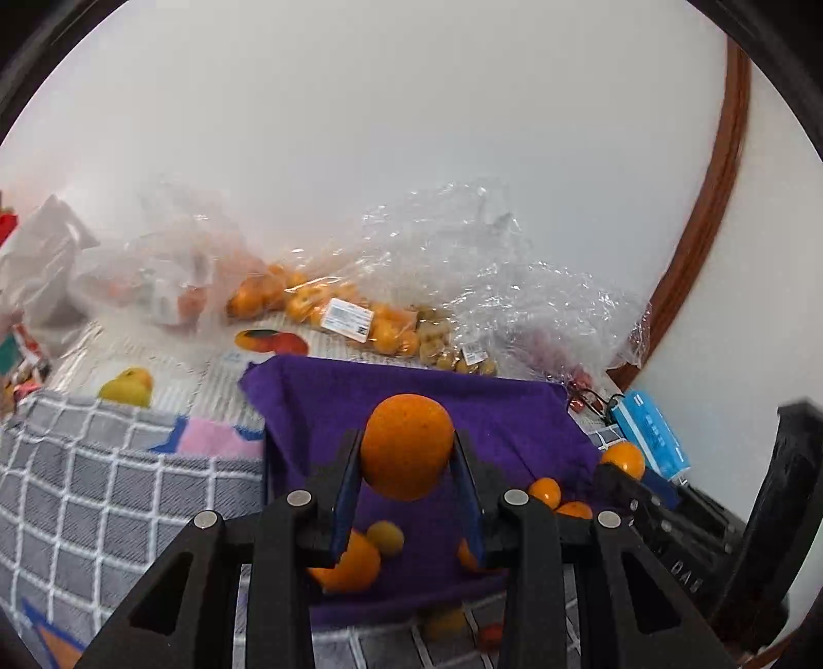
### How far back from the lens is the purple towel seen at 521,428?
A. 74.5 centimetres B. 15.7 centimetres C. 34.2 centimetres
C. 34.2 centimetres

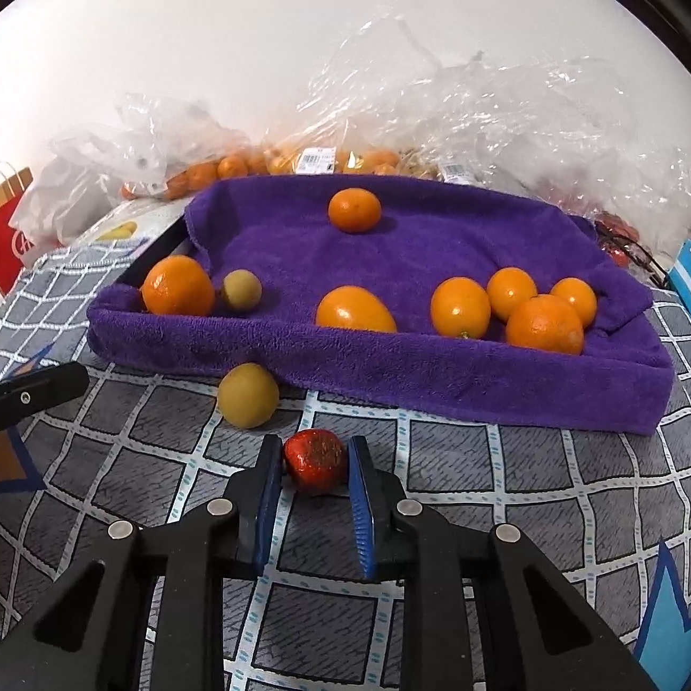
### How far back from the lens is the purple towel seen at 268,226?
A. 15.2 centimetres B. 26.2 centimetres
B. 26.2 centimetres

